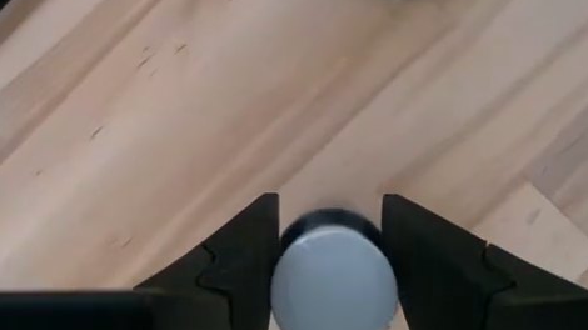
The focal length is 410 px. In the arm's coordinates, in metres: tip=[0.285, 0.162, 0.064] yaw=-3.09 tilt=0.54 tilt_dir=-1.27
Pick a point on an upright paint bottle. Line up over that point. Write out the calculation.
Upright paint bottle: pixel (333, 289)
Where the gripper would land: (333, 215)
Error right in the picture ~ 0.001 m
Error up in the picture ~ -0.016 m
Picture right, in the arm's axes = (cos(yaw), sin(yaw)) = (cos(-3.09), sin(-3.09)) = (-0.999, -0.052)
Picture up, in the arm's axes = (-sin(yaw), cos(yaw)) = (0.052, -0.999)
Move = error right * picture right + error up * picture up = 0.001 * (-0.999, -0.052) + (-0.016) * (0.052, -0.999) = (-0.002, 0.016) m
Goal = tip + move = (0.285, 0.162) + (-0.002, 0.016) = (0.283, 0.178) m
Length of the move = sqrt((-0.002)**2 + 0.016**2) = 0.016 m
Lined up already (within 0.02 m)? 0.016 < 0.02, so yes
